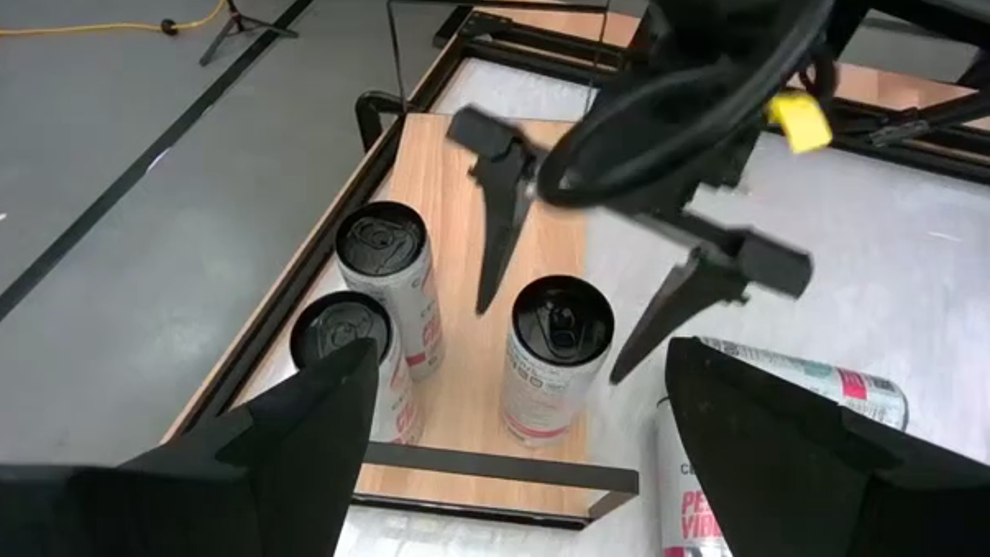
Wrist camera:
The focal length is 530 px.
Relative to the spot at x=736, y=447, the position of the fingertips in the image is higher.
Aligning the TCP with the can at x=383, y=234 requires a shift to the left.
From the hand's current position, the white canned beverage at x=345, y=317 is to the left.
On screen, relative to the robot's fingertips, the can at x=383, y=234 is higher.
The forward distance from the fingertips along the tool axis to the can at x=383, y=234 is 8 in.
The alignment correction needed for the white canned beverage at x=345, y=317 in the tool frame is 3 in left and 3 in down.
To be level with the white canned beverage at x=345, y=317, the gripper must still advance 6 in.
